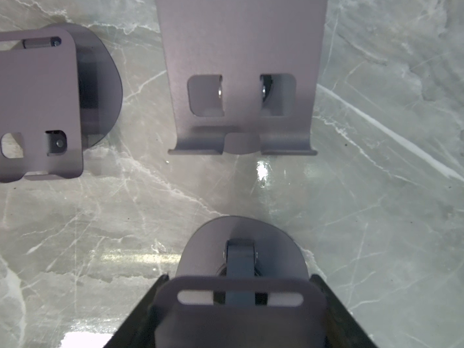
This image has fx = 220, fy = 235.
What about the smooth grey phone stand at (241, 22), within 4 cm of the jaw tips? (yes/no)
No

